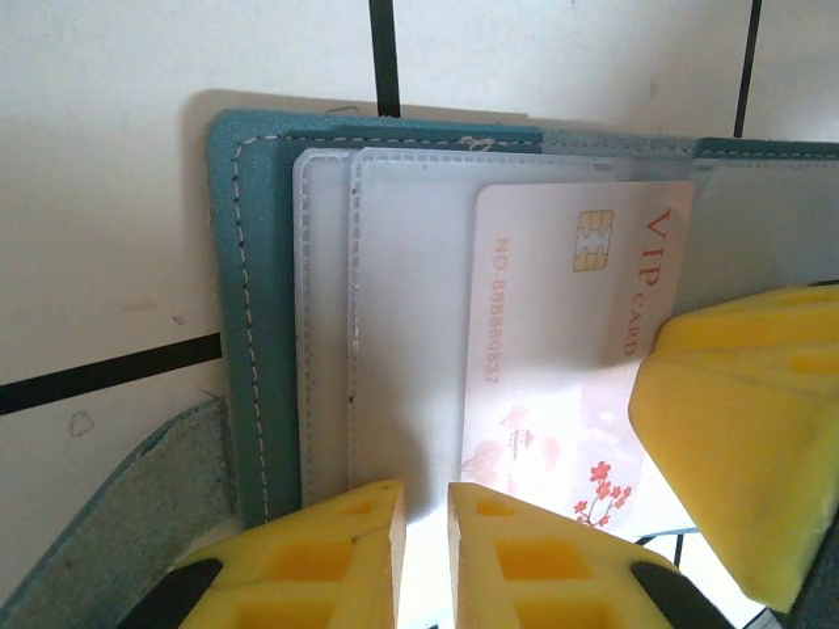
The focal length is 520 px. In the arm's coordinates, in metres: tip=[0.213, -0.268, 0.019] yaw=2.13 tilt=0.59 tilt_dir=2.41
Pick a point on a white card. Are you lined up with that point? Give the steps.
White card: at (578, 261)
Spot straight below the gripper: (419, 500)
Error right in the picture ≈ 0.032 m
Error up in the picture ≈ 0.042 m
Picture right, in the arm's axes = (cos(yaw), sin(yaw)) = (cos(2.13), sin(2.13)) = (-0.531, 0.848)
Picture up, in the arm's axes = (-sin(yaw), cos(yaw)) = (-0.848, -0.531)
Move = error right · picture right + error up · picture up = 0.032 · (-0.531, 0.848) + 0.042 · (-0.848, -0.531) = (-0.053, 0.005) m
Goal = tip + move = (0.213, -0.268) + (-0.053, 0.005) = (0.160, -0.263) m
Distance to move = √((-0.053)² + 0.005²) = 0.053 m
Lined up (within 0.02 m)? 0.053 ≥ 0.02, so no
